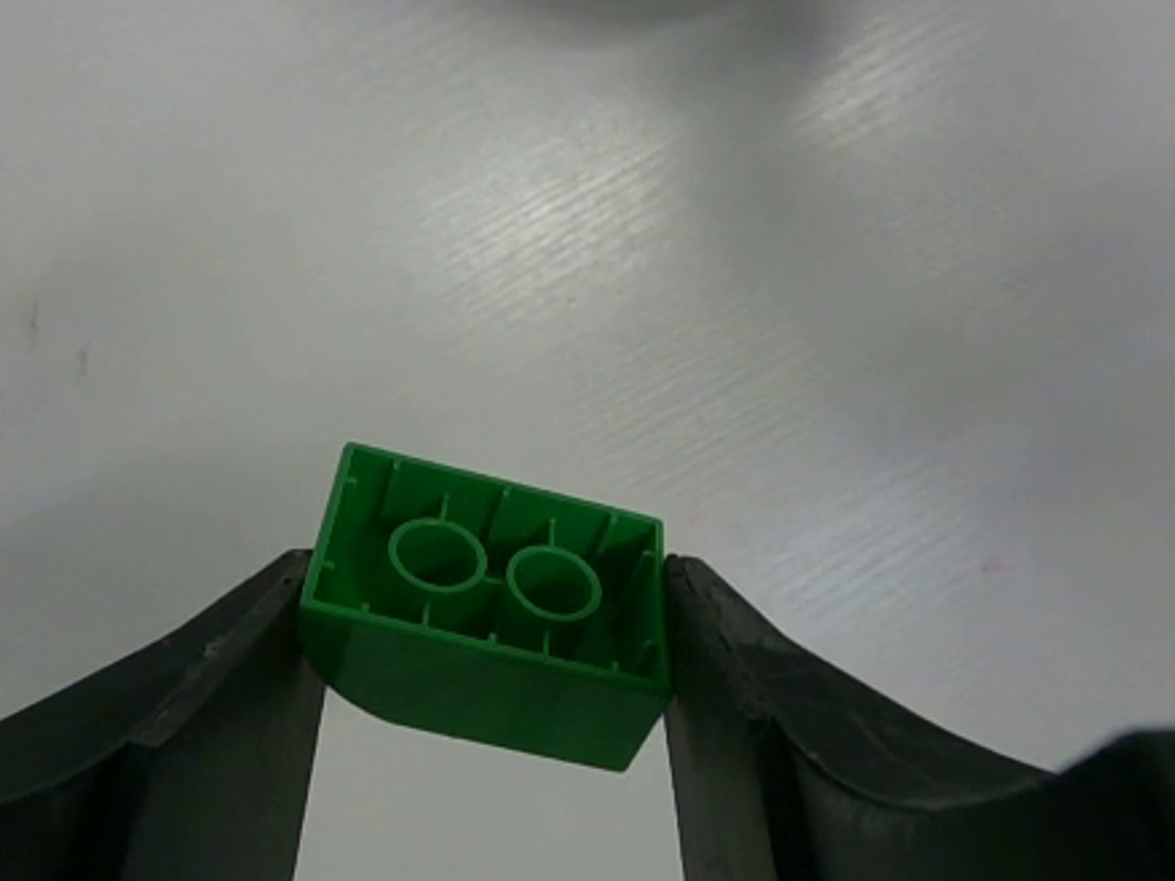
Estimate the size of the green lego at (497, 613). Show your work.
Actual size: about 4.6 cm
Opposite edges: (312, 567), (665, 655)
Size in pixels = sqrt((665 - 312)^2 + (655 - 567)^2) = 364 px
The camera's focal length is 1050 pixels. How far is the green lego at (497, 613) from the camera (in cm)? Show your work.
Depth = focal length * actual size / size in pixels = 1050 * 4.6 / 364 = 13.3 cm
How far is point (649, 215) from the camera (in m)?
0.322
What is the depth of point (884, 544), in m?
0.353
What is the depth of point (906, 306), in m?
0.340
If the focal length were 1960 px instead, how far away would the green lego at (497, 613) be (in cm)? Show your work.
Depth = focal length * actual size / size in pixels = 1960 * 4.6 / 364 = 24.8 cm
